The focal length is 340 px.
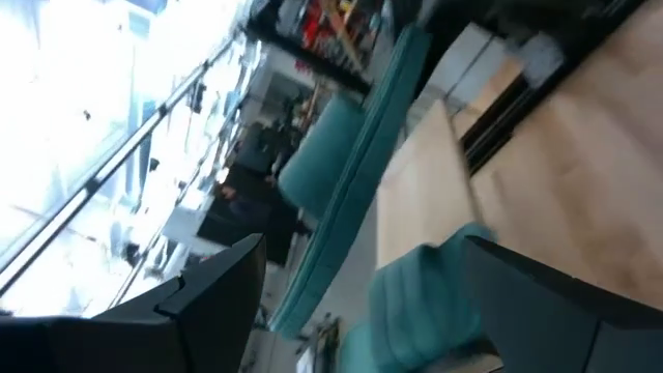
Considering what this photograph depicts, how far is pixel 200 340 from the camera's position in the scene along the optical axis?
0.065 metres

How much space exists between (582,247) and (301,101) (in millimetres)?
4828

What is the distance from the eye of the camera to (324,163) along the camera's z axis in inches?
8.92

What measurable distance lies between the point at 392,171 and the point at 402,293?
32.3 cm

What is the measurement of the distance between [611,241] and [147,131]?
362.9cm

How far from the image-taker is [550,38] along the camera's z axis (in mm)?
495

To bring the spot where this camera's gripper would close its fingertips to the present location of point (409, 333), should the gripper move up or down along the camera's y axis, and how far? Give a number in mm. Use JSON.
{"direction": "down", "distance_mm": 99}

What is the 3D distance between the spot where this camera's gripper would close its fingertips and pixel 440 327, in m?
0.189

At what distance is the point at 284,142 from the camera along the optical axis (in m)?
4.626

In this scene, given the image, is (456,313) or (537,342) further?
(456,313)

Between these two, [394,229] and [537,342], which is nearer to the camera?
[537,342]

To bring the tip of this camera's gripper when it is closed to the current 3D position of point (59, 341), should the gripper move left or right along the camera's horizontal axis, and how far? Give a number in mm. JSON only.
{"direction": "left", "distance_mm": 40}

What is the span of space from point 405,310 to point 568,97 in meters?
0.407

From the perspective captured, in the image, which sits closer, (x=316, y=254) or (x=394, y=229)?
(x=316, y=254)

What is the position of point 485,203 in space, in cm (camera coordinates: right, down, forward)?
(25.1, 2.3, 55.6)

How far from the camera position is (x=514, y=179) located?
1.682 ft

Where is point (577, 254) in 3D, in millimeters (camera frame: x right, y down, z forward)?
(275, 73, 376)

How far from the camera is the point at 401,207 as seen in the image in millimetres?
502

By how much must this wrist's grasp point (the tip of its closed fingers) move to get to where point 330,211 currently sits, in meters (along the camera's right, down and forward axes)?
(-0.013, -0.004, 0.116)

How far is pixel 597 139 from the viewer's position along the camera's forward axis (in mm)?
407

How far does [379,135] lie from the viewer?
0.662 ft

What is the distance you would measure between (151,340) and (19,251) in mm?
2944

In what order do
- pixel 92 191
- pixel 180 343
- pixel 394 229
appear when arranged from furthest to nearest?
pixel 92 191 → pixel 394 229 → pixel 180 343

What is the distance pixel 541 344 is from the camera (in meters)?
0.071

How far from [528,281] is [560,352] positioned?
0.015 meters

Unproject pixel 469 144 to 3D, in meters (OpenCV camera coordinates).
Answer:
(0.254, -0.085, 0.630)

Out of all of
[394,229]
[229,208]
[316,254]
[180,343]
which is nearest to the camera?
[180,343]
